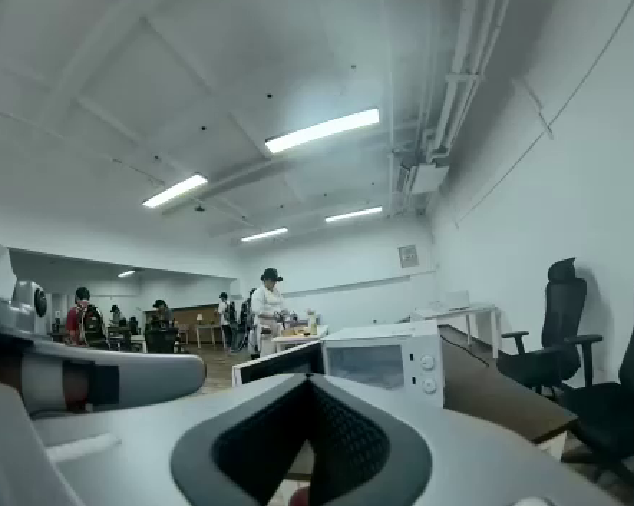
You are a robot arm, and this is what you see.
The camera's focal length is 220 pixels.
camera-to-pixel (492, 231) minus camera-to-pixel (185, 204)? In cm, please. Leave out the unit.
-184
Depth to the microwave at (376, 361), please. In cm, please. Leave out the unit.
89
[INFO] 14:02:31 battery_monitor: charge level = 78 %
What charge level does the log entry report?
The log entry reports a charge level of 78 %.
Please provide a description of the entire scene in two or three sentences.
The photograph shows a large indoor room with pale walls, exposed ceiling pipes and bright rectangular ceiling lights. A gripper fills the foreground, with a white microwave on a table just beyond it and office chairs to the right. In the background, a person in light clothing and a dark hat stands at a table, and other people are visible farther to the left.
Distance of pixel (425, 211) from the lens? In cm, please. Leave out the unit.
530
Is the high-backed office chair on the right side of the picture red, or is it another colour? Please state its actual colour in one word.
Black
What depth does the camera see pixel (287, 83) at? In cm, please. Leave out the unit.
225
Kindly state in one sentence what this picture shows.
The picture shows a gripper's view of a white microwave on a table in a large room where several people are present.
